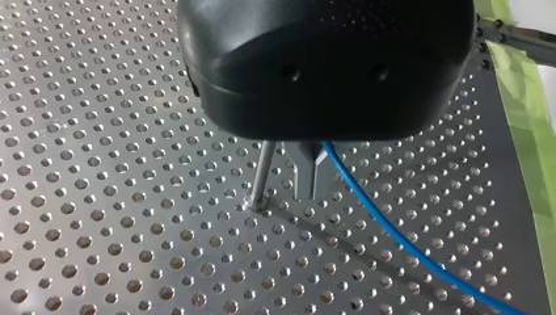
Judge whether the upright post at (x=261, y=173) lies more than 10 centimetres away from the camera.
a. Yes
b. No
a
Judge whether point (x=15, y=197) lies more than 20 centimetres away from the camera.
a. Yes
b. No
a
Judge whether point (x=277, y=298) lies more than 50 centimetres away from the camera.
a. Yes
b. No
b
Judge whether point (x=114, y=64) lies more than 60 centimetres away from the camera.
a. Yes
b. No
b
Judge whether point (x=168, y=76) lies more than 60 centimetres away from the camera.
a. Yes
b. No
b
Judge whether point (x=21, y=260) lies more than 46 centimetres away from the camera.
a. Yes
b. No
b
